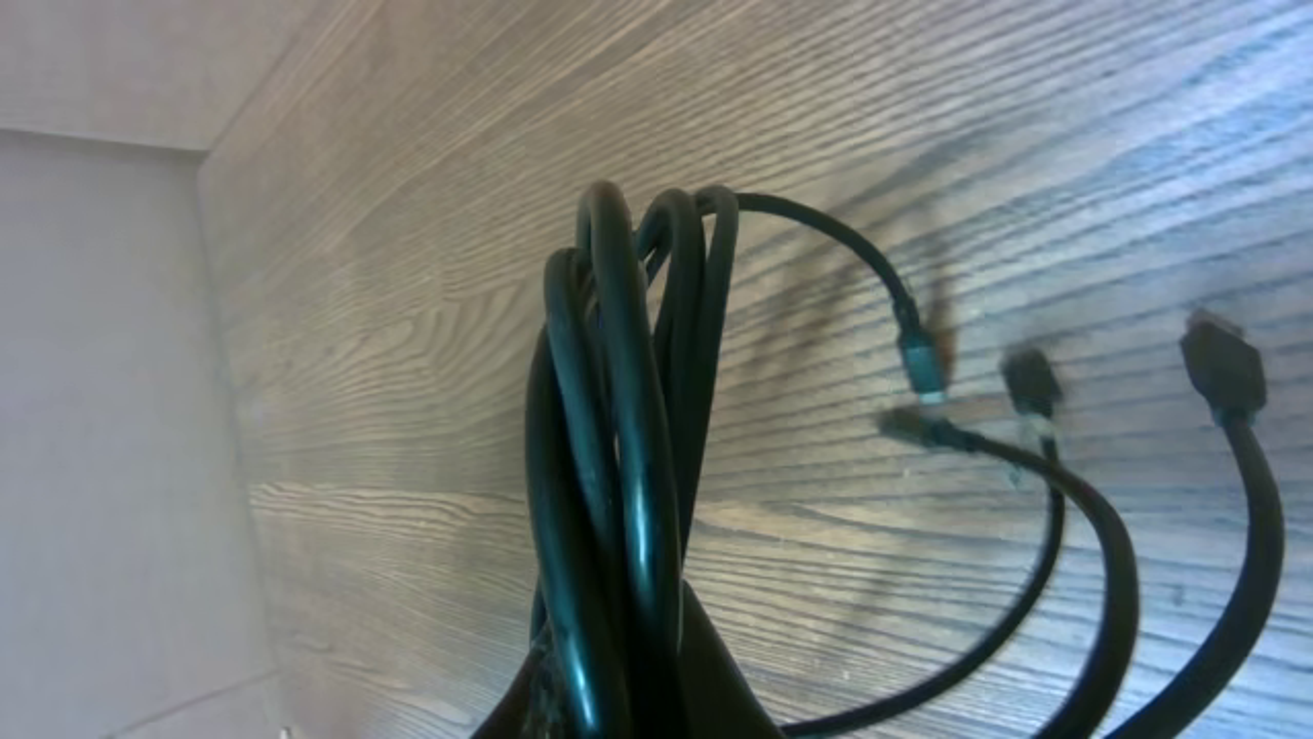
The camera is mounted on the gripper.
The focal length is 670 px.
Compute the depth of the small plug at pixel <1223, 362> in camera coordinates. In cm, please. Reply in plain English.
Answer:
It's 17.1cm away.
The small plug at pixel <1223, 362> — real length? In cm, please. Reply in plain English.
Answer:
Best guess, 2.8cm.
